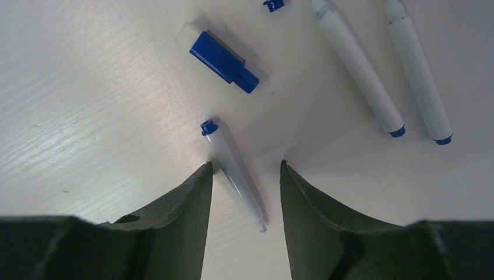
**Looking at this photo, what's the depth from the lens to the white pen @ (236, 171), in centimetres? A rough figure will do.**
15 cm

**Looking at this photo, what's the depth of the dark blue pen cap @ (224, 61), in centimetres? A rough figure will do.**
11 cm

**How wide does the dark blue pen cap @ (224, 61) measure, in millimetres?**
12 mm

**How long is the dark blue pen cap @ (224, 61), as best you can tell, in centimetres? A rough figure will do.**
3 cm

